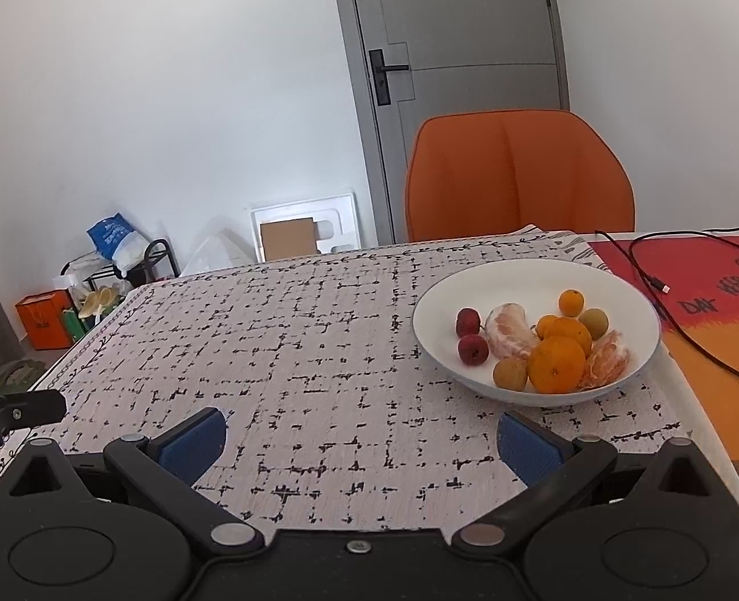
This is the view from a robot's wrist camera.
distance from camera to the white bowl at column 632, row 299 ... 32 cm.
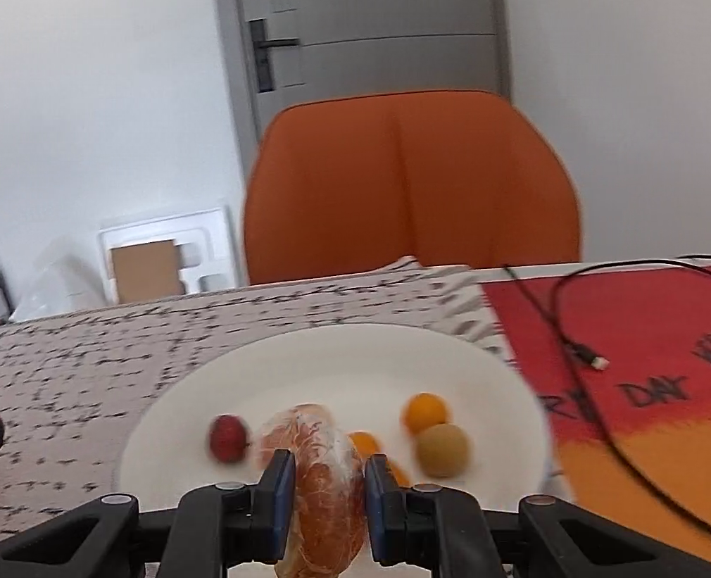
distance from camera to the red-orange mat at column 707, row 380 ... 30 cm.
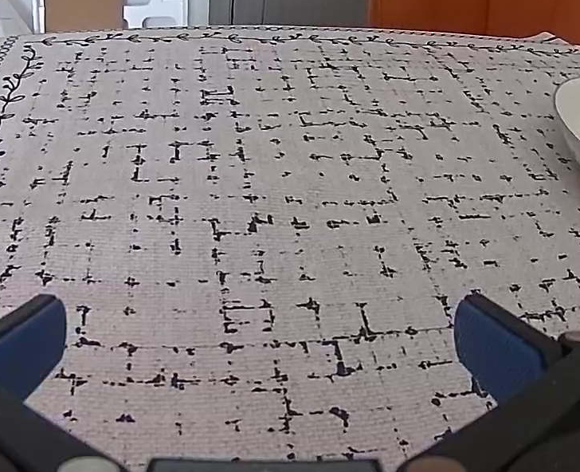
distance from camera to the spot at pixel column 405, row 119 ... 43 cm.
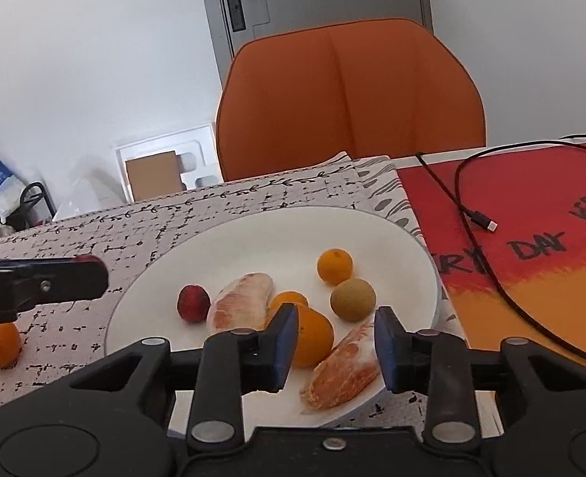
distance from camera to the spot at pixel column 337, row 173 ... 45 cm.
